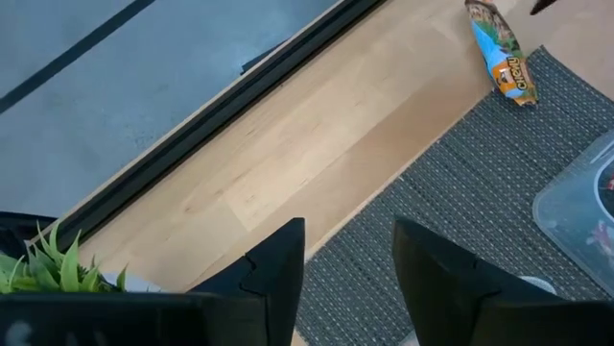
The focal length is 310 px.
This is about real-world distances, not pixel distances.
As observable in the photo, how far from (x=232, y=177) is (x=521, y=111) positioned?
0.288 m

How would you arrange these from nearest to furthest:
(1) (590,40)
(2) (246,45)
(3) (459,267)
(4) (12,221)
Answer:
(3) (459,267)
(4) (12,221)
(1) (590,40)
(2) (246,45)

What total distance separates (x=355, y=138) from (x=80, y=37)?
1.444m

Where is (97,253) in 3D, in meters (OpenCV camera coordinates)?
(-0.200, 0.072, 0.290)

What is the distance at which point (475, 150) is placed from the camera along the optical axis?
0.962ft

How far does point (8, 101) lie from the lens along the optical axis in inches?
46.18

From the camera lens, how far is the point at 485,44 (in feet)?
0.936

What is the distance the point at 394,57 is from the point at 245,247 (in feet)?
0.799

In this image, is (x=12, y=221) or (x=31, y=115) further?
(x=31, y=115)

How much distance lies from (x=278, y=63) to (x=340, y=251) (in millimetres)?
193

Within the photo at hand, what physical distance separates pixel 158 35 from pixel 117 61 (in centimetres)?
18.7

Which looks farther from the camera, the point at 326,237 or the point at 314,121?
the point at 314,121

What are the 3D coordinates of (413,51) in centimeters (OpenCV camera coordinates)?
(10.9, -13.1, 32.4)

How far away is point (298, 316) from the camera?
267mm

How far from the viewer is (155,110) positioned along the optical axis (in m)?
1.115

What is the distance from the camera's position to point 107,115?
1.127 meters

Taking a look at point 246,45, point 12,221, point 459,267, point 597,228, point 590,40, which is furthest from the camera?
point 246,45

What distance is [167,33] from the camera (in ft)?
3.901

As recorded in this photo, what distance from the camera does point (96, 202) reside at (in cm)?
28.9

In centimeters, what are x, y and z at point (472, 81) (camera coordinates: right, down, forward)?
(16.4, -9.6, 31.1)

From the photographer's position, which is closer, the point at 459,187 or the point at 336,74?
the point at 459,187

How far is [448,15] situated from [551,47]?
10.7 cm

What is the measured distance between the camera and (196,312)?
3.5cm
